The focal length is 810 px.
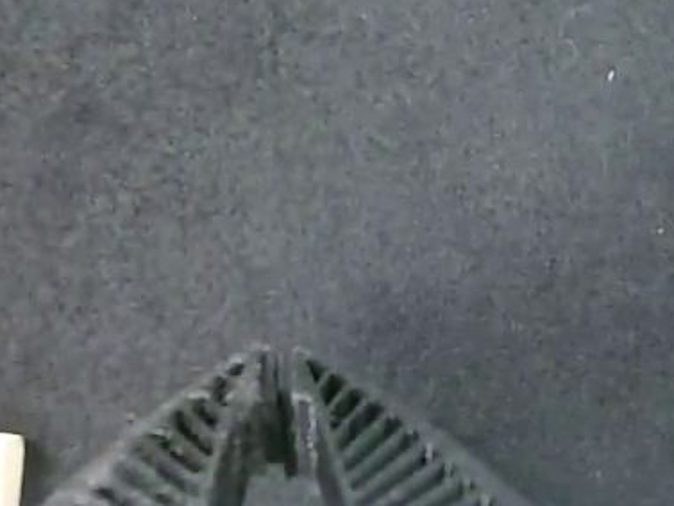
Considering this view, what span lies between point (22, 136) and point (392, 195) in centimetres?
7.2

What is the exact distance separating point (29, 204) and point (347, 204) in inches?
2.37

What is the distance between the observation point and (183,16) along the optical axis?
159 millimetres

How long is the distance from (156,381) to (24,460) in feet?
0.091

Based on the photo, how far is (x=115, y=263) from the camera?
153mm

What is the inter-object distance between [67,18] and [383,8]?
61mm

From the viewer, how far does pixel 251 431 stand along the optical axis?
0.115m

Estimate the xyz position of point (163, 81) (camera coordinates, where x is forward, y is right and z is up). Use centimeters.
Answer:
(15.8, -3.3, 3.3)

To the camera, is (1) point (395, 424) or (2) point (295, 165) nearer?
(1) point (395, 424)

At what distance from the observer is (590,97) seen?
0.156 m

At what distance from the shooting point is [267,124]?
6.15 inches

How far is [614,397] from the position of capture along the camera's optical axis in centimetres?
14.9

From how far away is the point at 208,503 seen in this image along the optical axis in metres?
0.094

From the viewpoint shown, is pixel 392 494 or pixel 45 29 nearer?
pixel 392 494

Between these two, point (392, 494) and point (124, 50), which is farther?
point (124, 50)

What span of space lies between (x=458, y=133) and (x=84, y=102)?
7.2 centimetres

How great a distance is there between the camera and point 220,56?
15.8 centimetres

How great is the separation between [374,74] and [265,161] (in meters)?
0.027

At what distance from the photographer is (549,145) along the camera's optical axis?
155mm

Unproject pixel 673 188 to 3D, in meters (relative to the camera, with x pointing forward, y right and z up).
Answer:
(0.154, 0.064, 0.012)

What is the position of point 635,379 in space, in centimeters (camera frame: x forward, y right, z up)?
(14.9, 5.5, -2.3)
